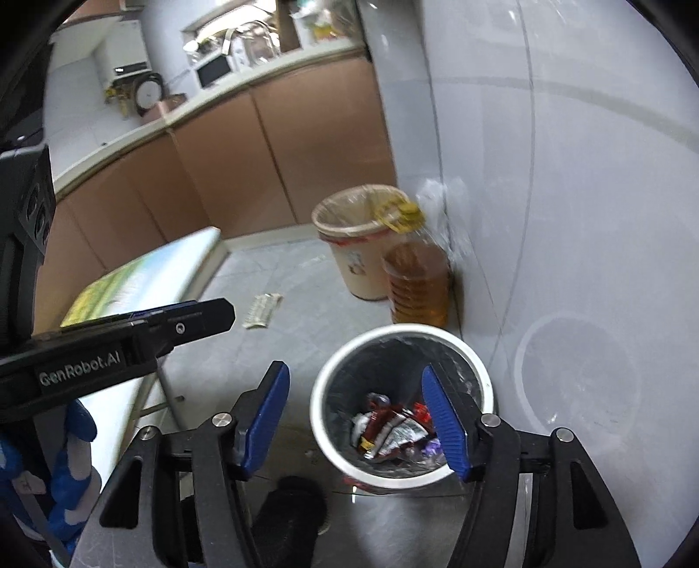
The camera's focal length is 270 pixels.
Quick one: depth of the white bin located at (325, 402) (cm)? 36.9 centimeters
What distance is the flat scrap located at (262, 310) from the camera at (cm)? 92.6 centimeters
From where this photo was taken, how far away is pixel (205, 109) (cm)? 76.3 centimeters
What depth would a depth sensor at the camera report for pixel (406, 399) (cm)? 50.3 centimeters
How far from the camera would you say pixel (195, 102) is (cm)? 72.9 centimeters
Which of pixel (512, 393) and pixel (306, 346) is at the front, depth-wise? Pixel (512, 393)
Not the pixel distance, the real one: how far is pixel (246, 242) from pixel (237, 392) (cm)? 80.5 centimeters
